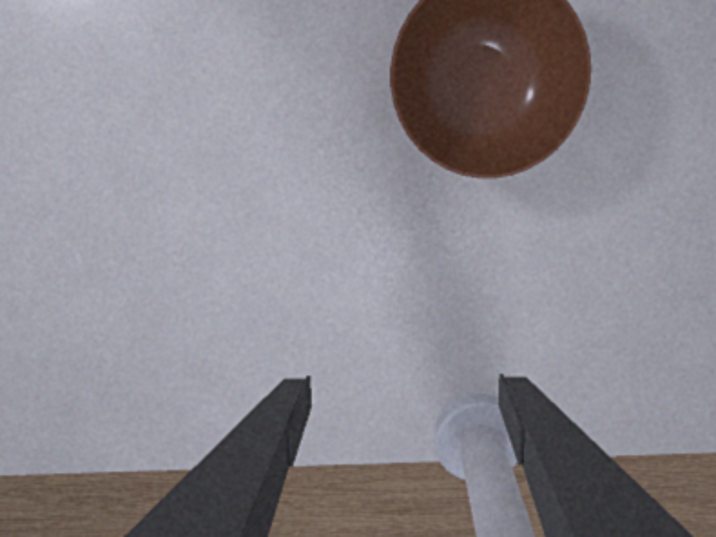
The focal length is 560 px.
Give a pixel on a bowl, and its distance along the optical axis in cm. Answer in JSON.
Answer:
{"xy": [490, 71], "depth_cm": 47.3}

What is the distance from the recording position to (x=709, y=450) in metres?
0.562

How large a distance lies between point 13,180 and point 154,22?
192 millimetres

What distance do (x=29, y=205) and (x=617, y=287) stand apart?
21.65 inches

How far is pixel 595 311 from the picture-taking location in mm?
529

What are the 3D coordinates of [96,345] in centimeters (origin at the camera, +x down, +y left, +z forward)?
(7.4, 24.9, 56.7)

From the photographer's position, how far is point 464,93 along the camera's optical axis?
1.571ft

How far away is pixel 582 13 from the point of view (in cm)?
45.9

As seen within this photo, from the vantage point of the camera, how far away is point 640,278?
517 mm

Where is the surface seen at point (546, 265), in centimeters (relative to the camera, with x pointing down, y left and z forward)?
(-0.2, -18.1, 51.9)

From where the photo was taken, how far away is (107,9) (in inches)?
19.04

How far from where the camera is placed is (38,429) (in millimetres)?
595

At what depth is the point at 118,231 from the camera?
53.5 cm
